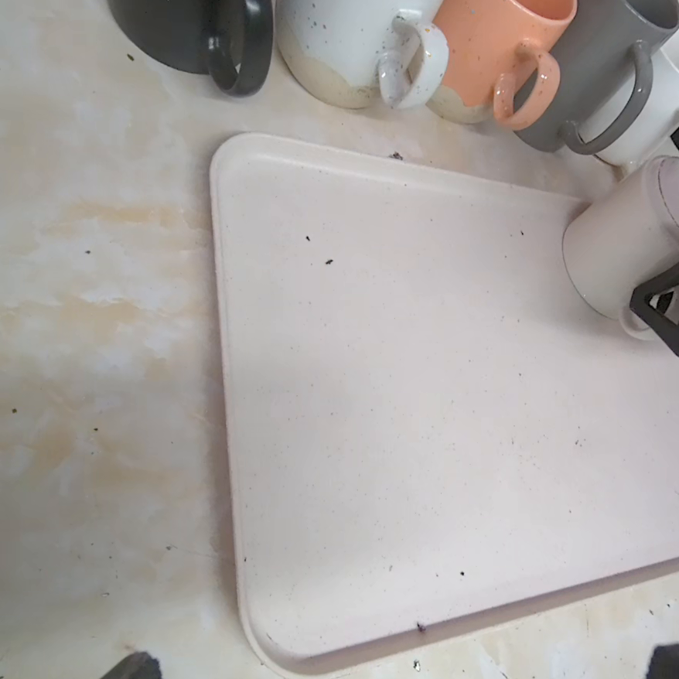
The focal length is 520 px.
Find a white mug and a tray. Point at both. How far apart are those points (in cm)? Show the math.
White mug: pixel (360, 42), depth ≈ 29.6 cm
Tray: pixel (484, 461), depth ≈ 31.1 cm
Gap in the image plane ≈ 23.7 cm
Depth gap = 31.1 − 29.6 = 1.5 cm
Distance = √(gap in the image plane² + depth gap²) = √(23.7² + 1.5²) = 23.7 cm
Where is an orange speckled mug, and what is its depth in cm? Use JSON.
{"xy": [505, 13], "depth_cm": 31.4}
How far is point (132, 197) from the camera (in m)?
0.27
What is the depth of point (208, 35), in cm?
28.1
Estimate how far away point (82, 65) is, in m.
0.28
